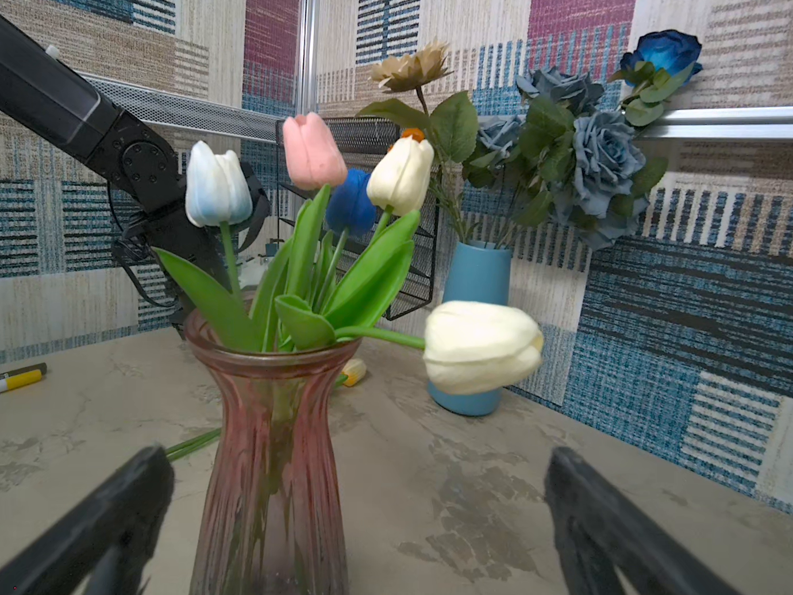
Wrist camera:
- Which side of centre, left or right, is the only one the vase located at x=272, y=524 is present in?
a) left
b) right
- a) left
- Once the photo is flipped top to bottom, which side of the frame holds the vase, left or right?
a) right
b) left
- b) left
